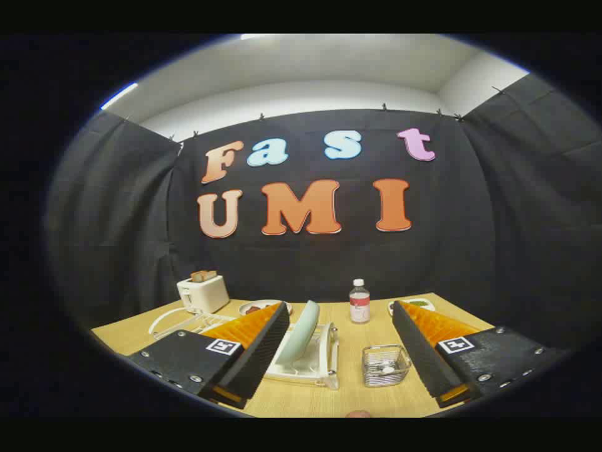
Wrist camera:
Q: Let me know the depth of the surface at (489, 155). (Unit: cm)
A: 59.2
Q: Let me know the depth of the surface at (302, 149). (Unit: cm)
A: 85.9
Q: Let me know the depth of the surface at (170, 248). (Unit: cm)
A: 95.3
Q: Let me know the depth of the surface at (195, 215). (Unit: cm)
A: 97.0
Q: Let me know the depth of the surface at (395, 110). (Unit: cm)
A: 78.3
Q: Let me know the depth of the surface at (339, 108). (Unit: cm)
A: 90.0
